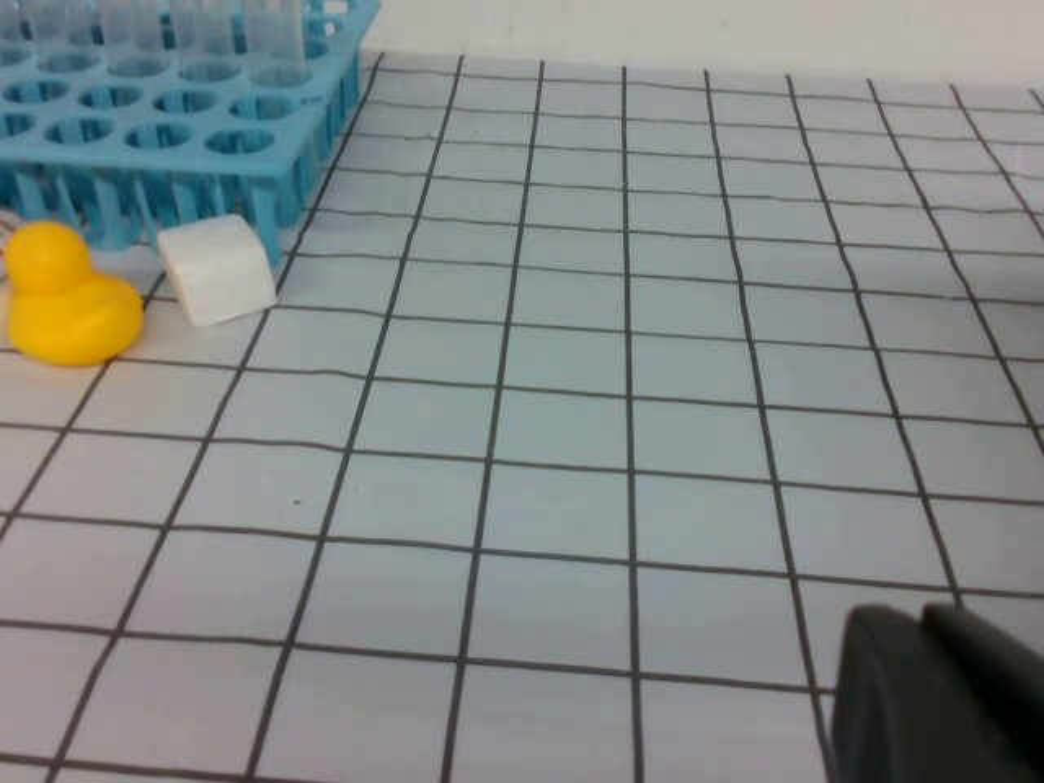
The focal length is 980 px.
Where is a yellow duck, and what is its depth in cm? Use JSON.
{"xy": [74, 317], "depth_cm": 29.7}
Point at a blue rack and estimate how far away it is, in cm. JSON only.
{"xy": [118, 155], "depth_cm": 32.1}
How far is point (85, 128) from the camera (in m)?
0.343
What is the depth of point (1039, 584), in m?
0.263
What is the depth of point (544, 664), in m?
0.236
